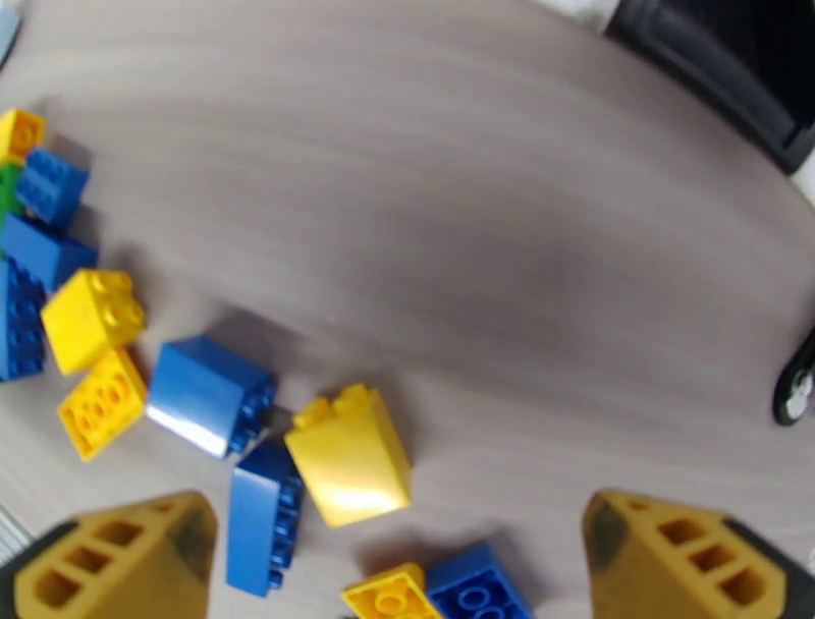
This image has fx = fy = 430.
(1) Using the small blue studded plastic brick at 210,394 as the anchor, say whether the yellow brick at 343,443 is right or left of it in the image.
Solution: Right
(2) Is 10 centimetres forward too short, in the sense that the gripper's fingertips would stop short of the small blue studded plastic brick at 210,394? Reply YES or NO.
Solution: NO
